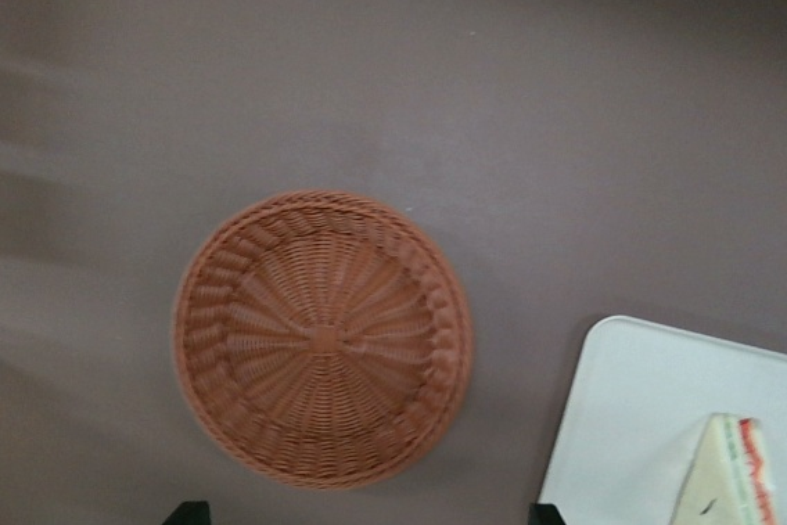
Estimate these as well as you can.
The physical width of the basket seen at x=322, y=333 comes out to 288 mm.
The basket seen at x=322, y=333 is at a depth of 559 mm.
